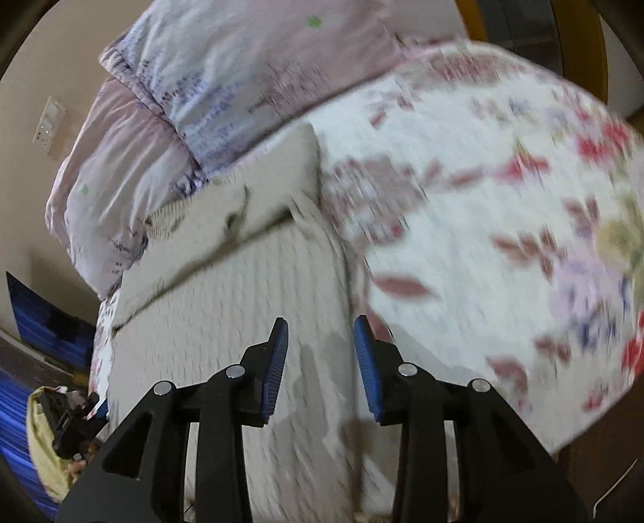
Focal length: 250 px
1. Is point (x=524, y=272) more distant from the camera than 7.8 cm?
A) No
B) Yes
B)
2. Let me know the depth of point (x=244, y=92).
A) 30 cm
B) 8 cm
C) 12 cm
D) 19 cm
A)
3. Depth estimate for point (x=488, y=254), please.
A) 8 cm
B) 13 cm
B)
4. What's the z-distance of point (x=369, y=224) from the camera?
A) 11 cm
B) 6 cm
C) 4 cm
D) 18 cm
D)
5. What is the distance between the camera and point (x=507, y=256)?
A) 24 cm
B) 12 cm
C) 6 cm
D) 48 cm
B)
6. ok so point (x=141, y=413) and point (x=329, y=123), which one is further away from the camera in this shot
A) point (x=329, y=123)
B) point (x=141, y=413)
A)
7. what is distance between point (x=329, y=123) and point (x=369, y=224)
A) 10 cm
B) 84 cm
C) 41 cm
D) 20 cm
D)
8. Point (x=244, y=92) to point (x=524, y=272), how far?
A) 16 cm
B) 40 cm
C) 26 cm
B)
